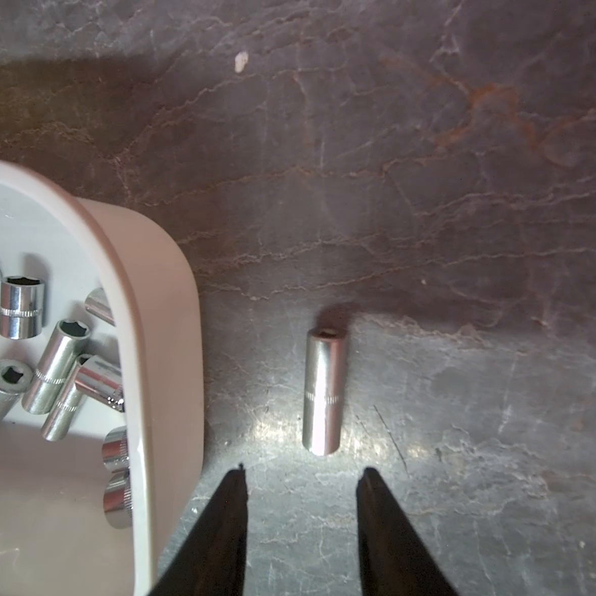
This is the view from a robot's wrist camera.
Operator: Is the hand placed to the left of the slim socket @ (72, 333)?
Robot: Nope
Operator: Advancing 7 inches: do the gripper fingertips pass the slim socket?
Robot: Yep
